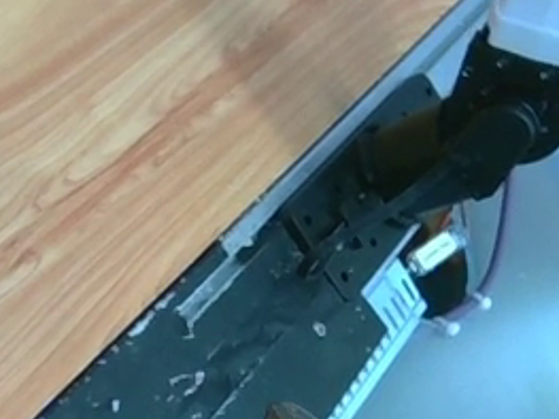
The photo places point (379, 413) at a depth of 56.2 cm.
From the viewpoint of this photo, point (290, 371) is 51.1 cm away.
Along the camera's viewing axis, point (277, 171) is 56.3 cm out.
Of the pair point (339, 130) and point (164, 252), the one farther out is point (339, 130).
